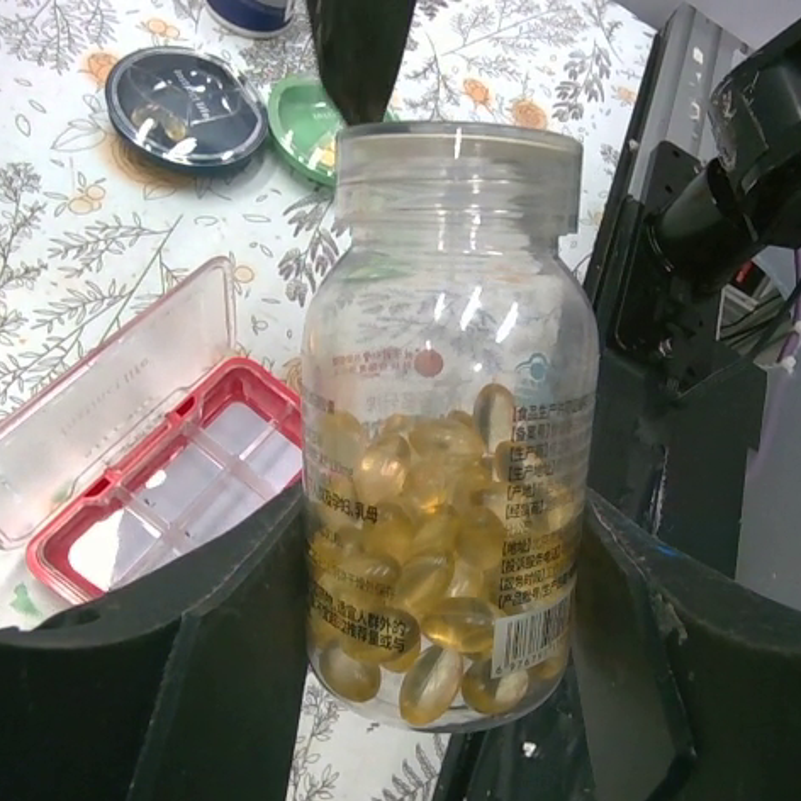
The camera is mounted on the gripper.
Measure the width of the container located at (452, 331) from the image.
4.6 cm.
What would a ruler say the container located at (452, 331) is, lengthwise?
9.2 cm.
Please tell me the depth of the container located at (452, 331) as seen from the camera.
9.6 cm.
